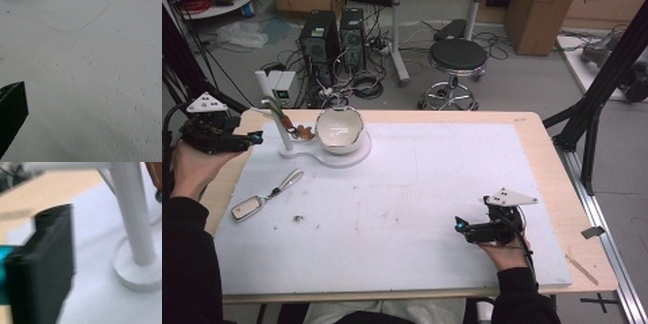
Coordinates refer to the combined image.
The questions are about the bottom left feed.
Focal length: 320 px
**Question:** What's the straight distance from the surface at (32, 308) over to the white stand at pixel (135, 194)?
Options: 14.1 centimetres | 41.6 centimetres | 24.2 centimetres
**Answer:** 14.1 centimetres

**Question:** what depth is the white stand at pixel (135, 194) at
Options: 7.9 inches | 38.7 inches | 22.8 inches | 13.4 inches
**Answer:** 7.9 inches

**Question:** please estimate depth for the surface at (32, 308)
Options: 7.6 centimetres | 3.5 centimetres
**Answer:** 7.6 centimetres

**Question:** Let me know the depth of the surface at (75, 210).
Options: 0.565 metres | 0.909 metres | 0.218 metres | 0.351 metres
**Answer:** 0.351 metres

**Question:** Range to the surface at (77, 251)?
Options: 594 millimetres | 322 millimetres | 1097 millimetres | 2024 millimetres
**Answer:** 322 millimetres

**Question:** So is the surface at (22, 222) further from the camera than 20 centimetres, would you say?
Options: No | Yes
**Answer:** Yes

